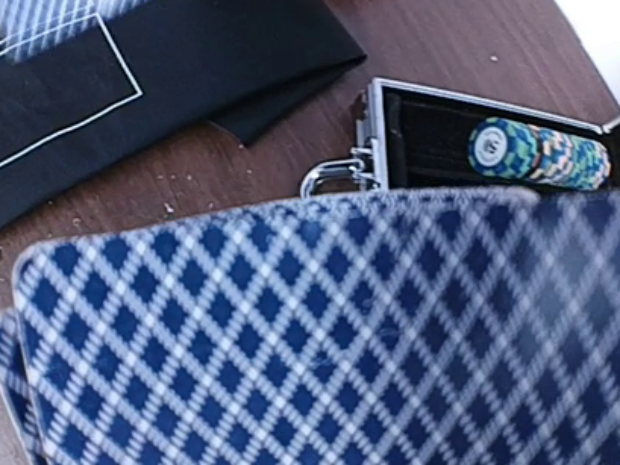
Given 6.6 centimeters, is point (457, 227) nearer the camera than that?
[1] Yes
[2] No
1
How far apart, point to point, are point (457, 227) and point (228, 193)?
[1] 15.6 centimeters
[2] 24.4 centimeters
[3] 59.1 centimeters
[4] 38.0 centimeters
2
Report the depth value at point (115, 171).
[1] 26.4 centimeters
[2] 44.9 centimeters
1
